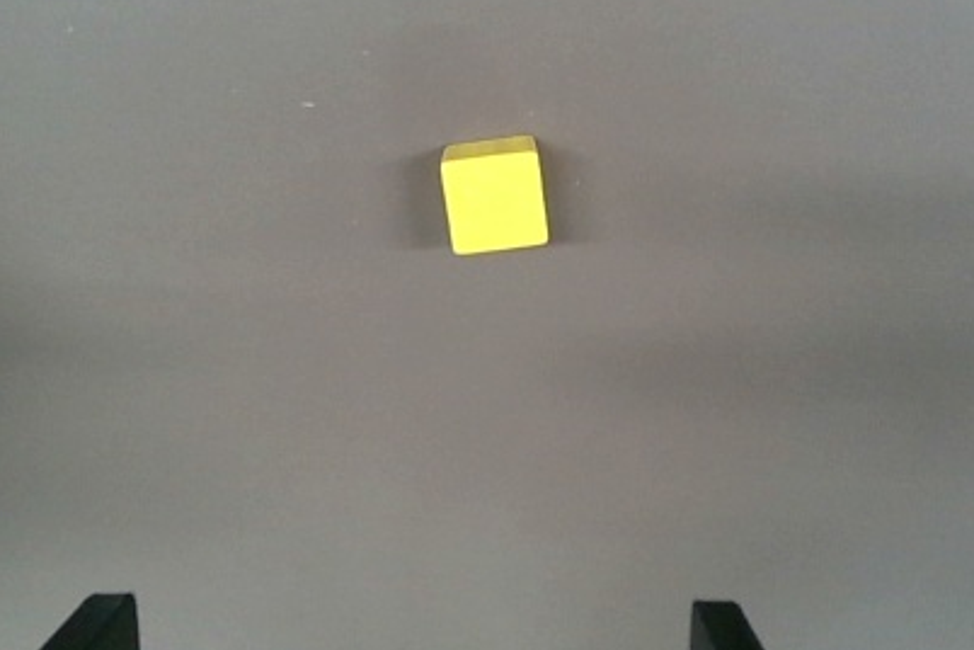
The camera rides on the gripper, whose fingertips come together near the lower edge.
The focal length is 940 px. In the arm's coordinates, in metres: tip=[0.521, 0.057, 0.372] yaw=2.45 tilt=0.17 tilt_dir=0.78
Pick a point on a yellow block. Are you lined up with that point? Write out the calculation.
Yellow block: pixel (493, 183)
Where the gripper would land: (467, 217)
Error right in the picture: about 0.013 m
Error up in the picture: about 0.017 m
Picture right, in the arm's axes = (cos(yaw), sin(yaw)) = (cos(2.45), sin(2.45)) = (-0.770, 0.638)
Picture up, in the arm's axes = (-sin(yaw), cos(yaw)) = (-0.638, -0.770)
Move = error right * picture right + error up * picture up = 0.013 * (-0.770, 0.638) + 0.017 * (-0.638, -0.770) = (-0.021, -0.005) m
Goal = tip + move = (0.521, 0.057) + (-0.021, -0.005) = (0.500, 0.052) m
Distance to move = sqrt((-0.021)^2 + (-0.005)^2) = 0.022 m
Lined up (within 0.02 m)? 0.022 >= 0.02, so no
